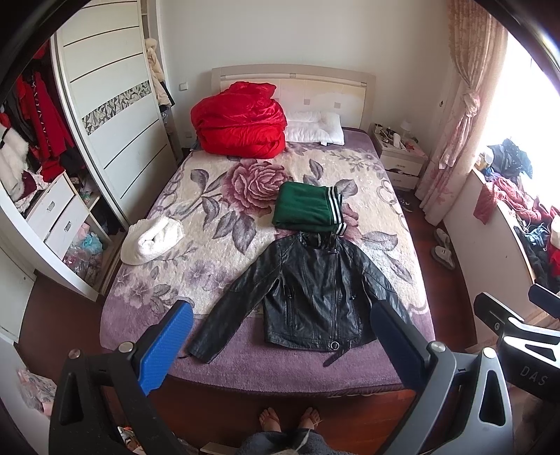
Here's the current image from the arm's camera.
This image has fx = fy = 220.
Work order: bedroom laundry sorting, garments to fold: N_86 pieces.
### The folded green garment near (x=306, y=208) vs the black leather jacket near (x=315, y=293), which is nearer the lens?
Looks like the black leather jacket.

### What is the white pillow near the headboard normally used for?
It is normally used to support a person's head while they rest or sleep.

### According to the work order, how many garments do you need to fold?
The work order says to fold N_86 pieces.

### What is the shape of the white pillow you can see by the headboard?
Roughly rectangular

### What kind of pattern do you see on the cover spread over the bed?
Large flowers and leaves

